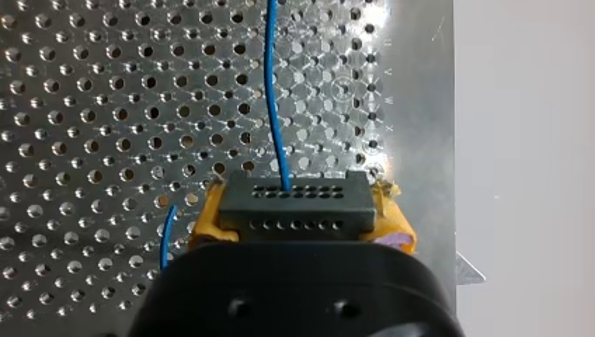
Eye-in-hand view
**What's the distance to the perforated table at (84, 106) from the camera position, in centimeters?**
The perforated table at (84, 106) sits about 29 cm away.

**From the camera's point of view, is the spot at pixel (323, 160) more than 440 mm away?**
No.

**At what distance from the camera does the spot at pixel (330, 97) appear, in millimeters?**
Around 311 mm.

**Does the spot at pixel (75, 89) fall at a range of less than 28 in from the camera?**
Yes.

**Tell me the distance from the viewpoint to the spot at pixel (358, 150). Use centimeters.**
The depth is 32 cm.

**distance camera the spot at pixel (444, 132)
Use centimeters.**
It's roughly 33 cm from the lens.

